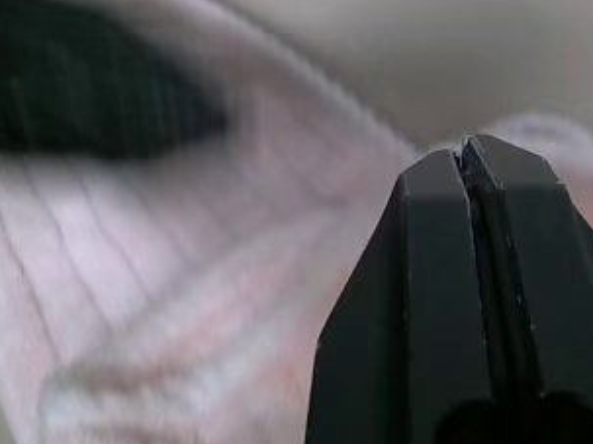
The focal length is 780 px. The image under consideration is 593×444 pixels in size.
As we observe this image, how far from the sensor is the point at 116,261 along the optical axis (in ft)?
0.69

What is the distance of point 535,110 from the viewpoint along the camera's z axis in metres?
0.18

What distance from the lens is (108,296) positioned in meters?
0.20

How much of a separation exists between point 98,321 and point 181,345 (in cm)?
3.3

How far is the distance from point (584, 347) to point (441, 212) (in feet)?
0.06

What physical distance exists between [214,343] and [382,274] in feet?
0.34

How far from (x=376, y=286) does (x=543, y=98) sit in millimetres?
129

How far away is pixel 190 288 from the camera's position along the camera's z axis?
18.8cm

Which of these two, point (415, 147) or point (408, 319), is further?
point (415, 147)

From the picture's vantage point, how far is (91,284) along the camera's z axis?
210mm

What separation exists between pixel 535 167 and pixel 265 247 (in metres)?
0.11

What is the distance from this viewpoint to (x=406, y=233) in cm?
7.2

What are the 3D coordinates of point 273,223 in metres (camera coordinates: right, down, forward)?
(-0.005, 0.000, 0.192)

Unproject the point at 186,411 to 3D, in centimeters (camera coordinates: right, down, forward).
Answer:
(-2.1, 3.7, 16.2)

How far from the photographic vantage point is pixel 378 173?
185 millimetres

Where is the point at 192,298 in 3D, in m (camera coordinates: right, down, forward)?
(-0.023, 0.017, 0.185)

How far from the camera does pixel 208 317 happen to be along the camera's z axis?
179 mm

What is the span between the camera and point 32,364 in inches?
8.15

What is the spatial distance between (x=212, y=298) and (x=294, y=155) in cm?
4.5
